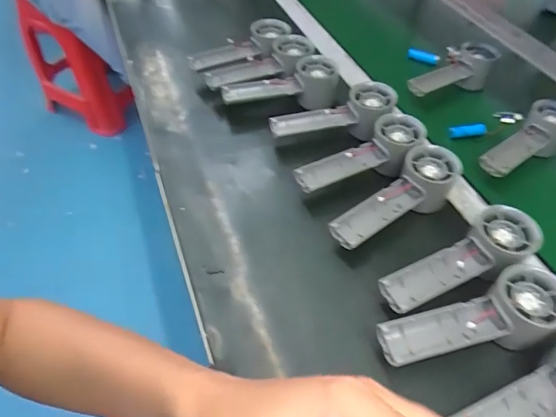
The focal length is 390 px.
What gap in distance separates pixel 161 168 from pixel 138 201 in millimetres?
1066

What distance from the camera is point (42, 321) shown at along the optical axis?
1.010 feet

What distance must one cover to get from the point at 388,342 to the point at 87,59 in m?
1.258

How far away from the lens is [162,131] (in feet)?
1.678

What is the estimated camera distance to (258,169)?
475 millimetres

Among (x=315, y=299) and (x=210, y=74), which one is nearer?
(x=315, y=299)

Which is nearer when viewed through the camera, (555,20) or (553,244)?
(553,244)

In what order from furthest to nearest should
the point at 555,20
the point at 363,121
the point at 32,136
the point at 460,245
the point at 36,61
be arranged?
1. the point at 32,136
2. the point at 36,61
3. the point at 555,20
4. the point at 363,121
5. the point at 460,245

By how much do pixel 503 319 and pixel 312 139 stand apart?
29.2 centimetres

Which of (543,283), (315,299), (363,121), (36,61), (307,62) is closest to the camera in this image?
(543,283)

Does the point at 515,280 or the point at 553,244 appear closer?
the point at 515,280

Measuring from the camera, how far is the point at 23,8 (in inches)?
47.17

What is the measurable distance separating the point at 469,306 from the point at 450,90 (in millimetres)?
367

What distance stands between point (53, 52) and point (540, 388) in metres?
1.666

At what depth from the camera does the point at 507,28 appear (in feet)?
2.573

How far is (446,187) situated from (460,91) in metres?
0.266

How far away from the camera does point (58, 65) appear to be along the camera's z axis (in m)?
1.467

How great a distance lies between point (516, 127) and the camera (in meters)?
0.479

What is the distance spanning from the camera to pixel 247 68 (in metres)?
0.554

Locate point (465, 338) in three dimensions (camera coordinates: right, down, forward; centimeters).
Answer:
(15.7, 10.9, 31.4)

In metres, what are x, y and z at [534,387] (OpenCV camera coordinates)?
(0.199, 0.139, 0.287)

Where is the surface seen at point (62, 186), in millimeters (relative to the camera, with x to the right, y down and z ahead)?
(-817, -83, 1581)

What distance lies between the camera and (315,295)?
1.365 feet
